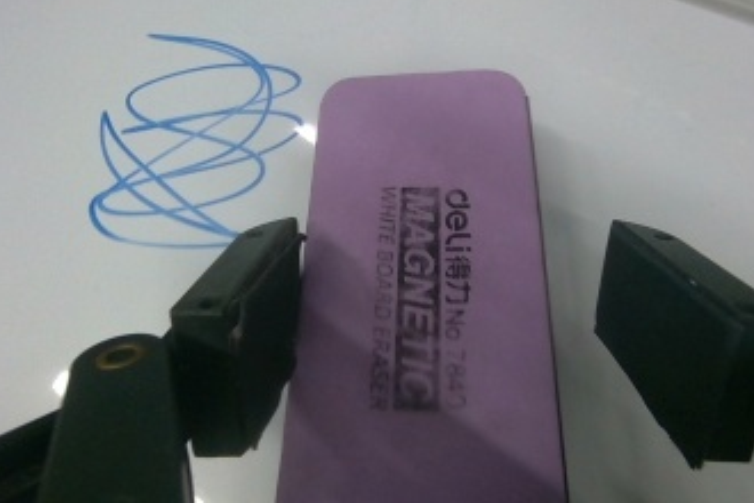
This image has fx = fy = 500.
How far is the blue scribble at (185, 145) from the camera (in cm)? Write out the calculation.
Physical size ~ 7.3 cm
Edge pixels: (128, 241), (243, 51)
Size in the image = sqrt((243 - 128)**2 + (241 - 51)**2) = 222 px
Distance from the camera = focal length * physical size / size in the image = 500 * 7.3 / 222 = 16.4 cm
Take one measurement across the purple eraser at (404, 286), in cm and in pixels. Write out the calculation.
Physical size ~ 4.9 cm
Edge pixels: (305, 286), (544, 286)
Size in the image = 544 - 305 = 239 px
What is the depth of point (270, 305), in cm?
7.8
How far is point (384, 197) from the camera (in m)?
0.096
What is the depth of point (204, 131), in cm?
15.8
